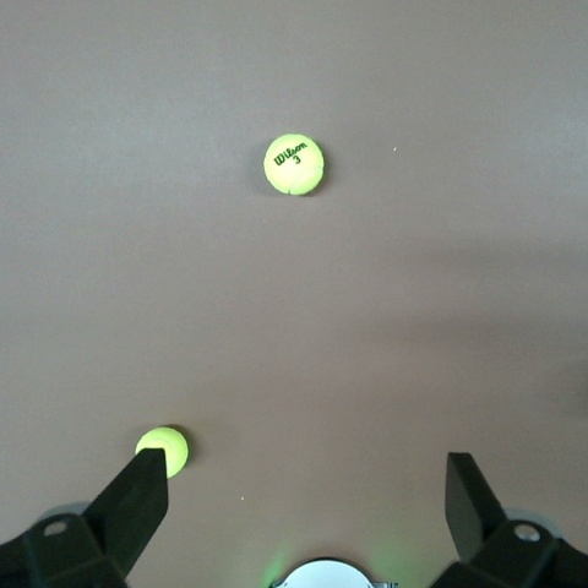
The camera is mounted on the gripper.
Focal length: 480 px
> Tell me if the ball at <293, 164> is further right than the fingers.
A: No B: Yes
A
> if the hand moves 8 in straight ahead, does it still fall short of the ball at <293, 164>
A: Yes B: No
A
